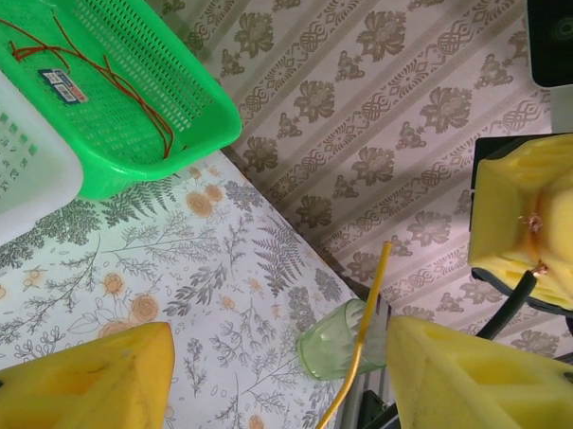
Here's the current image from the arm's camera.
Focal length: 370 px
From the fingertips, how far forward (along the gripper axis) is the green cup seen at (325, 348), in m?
0.244
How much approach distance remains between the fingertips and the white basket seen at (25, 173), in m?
0.189
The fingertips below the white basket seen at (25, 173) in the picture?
yes
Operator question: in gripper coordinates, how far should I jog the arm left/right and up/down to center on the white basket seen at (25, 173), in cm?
left by 19.1 and down by 3.0
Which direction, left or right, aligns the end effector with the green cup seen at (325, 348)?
right
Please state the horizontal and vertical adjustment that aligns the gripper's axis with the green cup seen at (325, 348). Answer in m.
right by 0.058 and down by 0.270
